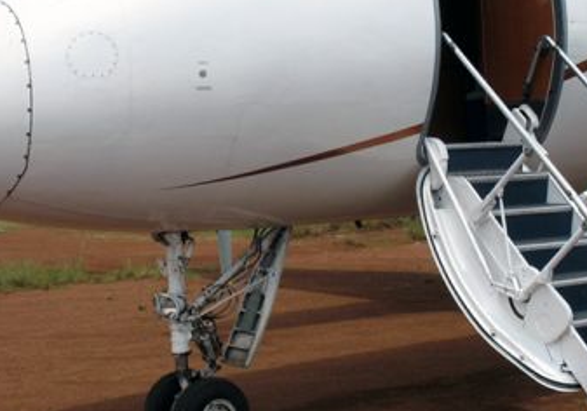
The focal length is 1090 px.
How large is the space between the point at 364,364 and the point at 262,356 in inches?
50.8

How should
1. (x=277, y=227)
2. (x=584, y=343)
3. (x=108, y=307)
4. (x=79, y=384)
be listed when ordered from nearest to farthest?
(x=584, y=343)
(x=277, y=227)
(x=79, y=384)
(x=108, y=307)

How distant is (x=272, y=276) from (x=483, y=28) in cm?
297

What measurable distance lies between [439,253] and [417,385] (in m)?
2.62

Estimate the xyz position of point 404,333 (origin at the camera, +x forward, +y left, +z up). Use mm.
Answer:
(12632, -1285, -1470)

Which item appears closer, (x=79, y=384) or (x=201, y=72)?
(x=201, y=72)

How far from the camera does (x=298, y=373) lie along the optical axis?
10.5 m

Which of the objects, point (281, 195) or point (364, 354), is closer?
point (281, 195)

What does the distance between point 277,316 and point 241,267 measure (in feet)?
21.3

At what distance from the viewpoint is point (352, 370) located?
1058 cm

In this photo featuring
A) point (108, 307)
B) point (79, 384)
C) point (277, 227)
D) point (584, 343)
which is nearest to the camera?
point (584, 343)

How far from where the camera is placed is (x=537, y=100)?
8.50 meters

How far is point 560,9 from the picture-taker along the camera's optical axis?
8.17 m

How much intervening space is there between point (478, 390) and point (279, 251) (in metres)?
2.43

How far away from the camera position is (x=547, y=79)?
842 centimetres

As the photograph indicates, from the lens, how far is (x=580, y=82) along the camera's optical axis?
814 centimetres

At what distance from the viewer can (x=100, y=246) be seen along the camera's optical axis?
27343 mm

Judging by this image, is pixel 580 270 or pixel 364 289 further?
pixel 364 289

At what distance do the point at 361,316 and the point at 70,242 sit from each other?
52.5 ft

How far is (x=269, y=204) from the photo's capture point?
7352 mm

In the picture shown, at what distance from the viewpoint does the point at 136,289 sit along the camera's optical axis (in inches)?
703

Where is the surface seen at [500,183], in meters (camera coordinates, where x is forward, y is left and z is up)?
(7.09, -1.35, 0.14)

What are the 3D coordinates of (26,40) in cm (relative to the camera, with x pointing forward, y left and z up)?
(644, 155, 96)
